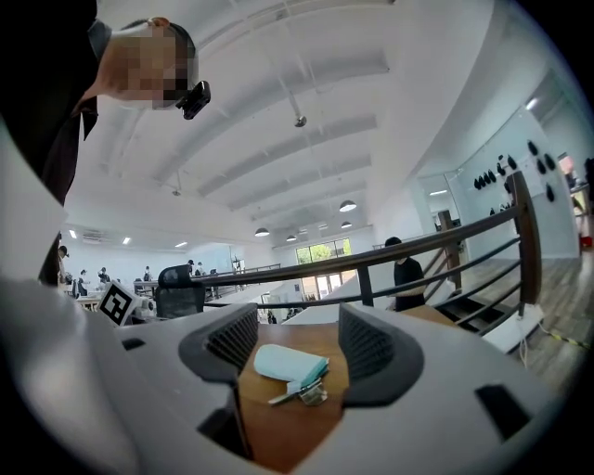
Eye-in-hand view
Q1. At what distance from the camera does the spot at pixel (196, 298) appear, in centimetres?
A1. 84 centimetres

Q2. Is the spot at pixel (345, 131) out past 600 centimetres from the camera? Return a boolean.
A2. false

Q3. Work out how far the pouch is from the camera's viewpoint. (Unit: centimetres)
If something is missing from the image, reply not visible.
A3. 30 centimetres

